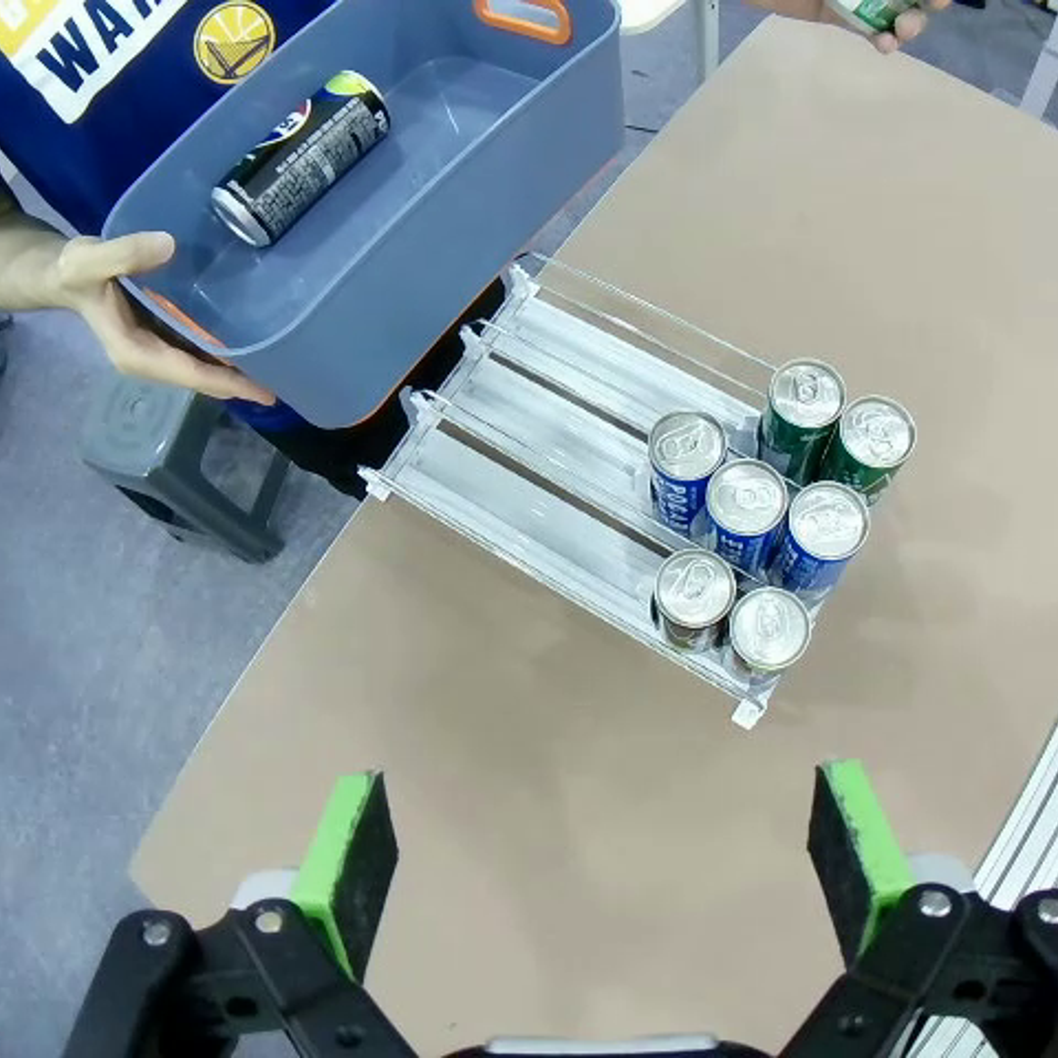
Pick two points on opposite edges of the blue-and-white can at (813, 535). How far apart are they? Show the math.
True size ≈ 4.5 cm
Opposite edges: (788, 521), (849, 556)
Size in pixels = √((849 − 788)² + (556 − 521)²) = 70 px
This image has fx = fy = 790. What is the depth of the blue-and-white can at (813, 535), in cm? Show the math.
Distance = focal length × true size / size in pixels = 790 × 4.5 / 70 = 50.8 cm
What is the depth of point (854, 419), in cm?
50.1
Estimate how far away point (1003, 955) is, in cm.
8.6
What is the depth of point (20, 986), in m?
1.347
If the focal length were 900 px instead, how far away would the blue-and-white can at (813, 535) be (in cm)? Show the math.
Distance = focal length × true size / size in pixels = 900 × 4.5 / 70 = 57.9 cm
